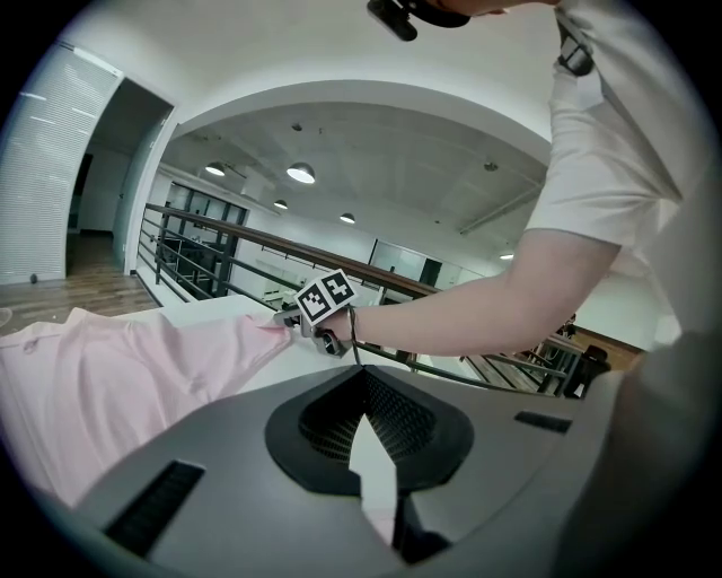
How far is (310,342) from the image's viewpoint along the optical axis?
432 mm

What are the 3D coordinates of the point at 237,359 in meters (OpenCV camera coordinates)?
(-0.229, 0.143, 0.258)

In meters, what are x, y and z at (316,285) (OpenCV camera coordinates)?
(-0.078, 0.004, 0.291)

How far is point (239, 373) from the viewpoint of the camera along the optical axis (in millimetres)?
232

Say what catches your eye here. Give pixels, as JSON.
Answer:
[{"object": "robe", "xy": [114, 384]}]

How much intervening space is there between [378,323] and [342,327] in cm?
7.5

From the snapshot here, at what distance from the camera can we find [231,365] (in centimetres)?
23.8

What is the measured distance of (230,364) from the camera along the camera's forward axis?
0.786 feet

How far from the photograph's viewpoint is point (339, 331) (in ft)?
1.051

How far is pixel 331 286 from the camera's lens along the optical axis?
0.299 metres

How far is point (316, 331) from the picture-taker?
13.17 inches

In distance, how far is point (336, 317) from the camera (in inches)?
12.44
